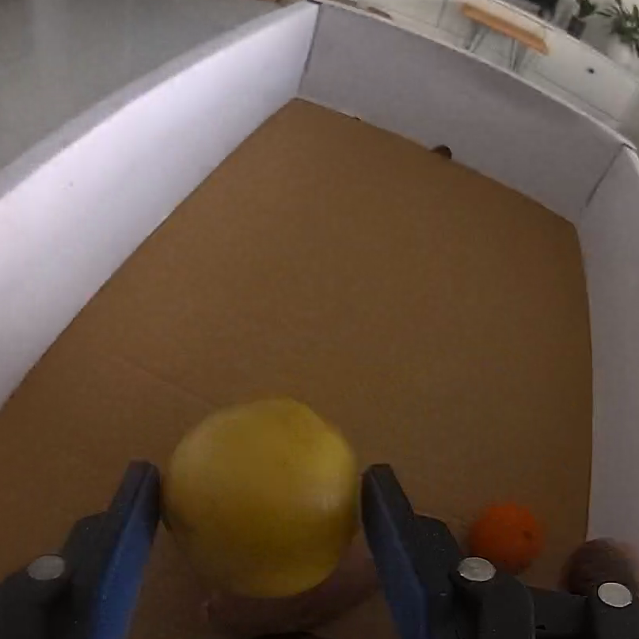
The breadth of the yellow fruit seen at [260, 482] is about 3.9 cm.
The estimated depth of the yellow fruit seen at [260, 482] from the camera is 8.5 cm.
